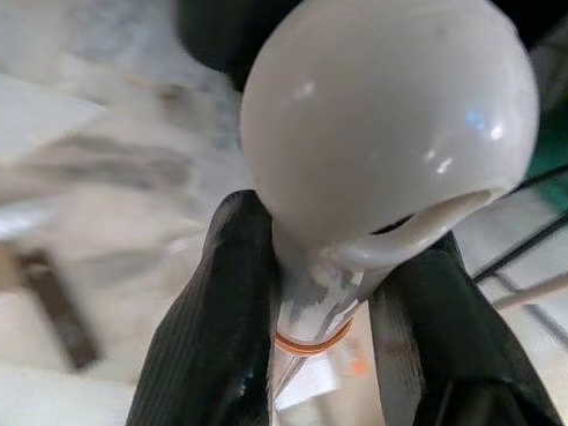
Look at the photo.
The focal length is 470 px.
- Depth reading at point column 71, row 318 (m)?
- Around 0.721 m
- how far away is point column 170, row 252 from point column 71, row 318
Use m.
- Around 0.188 m
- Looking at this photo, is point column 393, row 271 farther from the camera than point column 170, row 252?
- No
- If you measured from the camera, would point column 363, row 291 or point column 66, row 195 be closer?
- Point column 363, row 291
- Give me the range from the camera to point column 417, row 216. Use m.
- Around 0.063 m
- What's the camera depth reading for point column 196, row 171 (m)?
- Around 0.870 m
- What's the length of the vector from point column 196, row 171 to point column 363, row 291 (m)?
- Around 0.816 m
